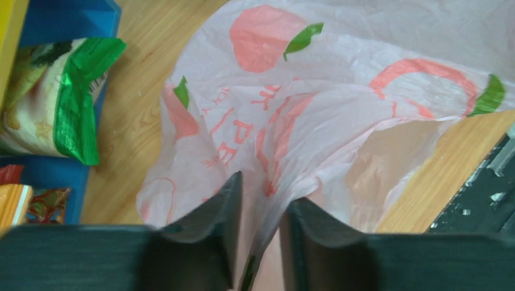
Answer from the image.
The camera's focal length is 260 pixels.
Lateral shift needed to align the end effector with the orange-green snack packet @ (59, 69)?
8.5 inches to the left or so.
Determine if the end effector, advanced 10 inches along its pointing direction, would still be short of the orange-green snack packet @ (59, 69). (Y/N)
N.
